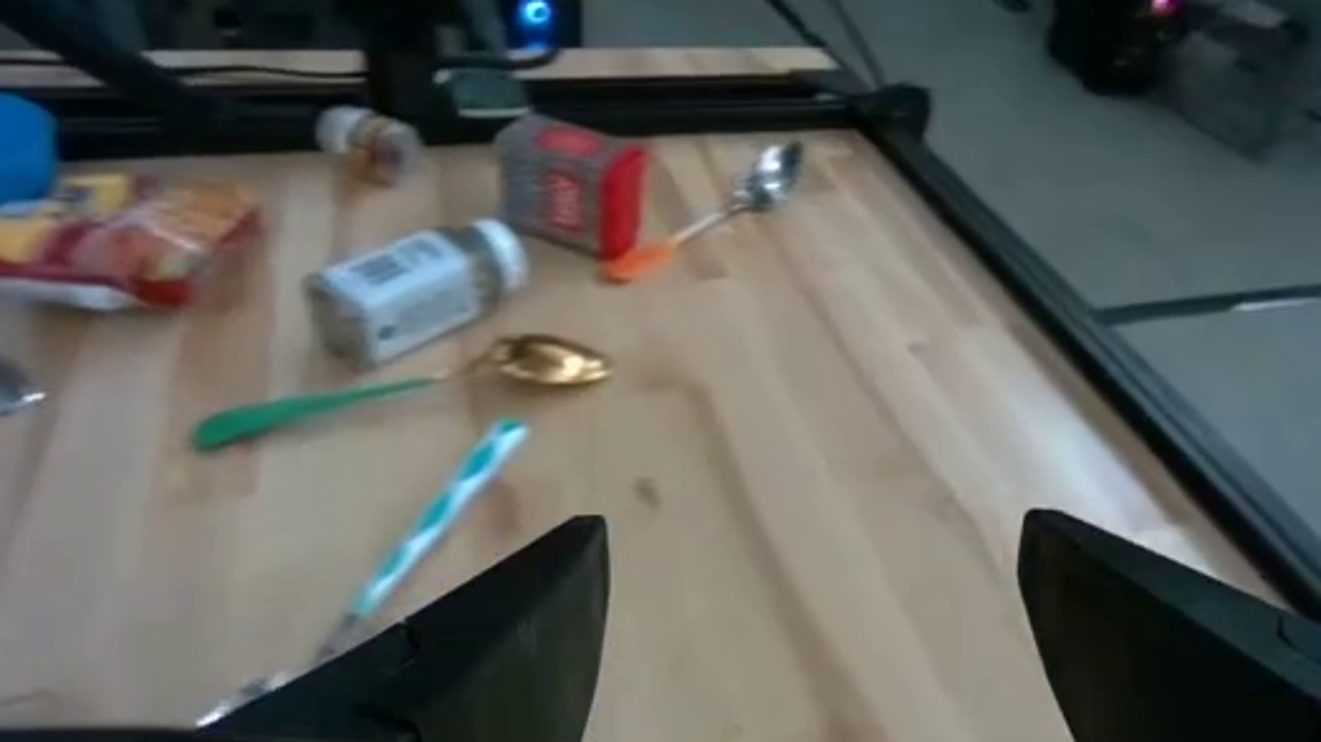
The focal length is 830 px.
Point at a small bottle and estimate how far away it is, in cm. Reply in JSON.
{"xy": [415, 288], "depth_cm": 42.4}
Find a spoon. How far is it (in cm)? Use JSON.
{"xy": [769, 182], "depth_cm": 59.0}
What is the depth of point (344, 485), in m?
0.376
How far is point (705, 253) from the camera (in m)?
0.550
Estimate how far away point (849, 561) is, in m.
0.382
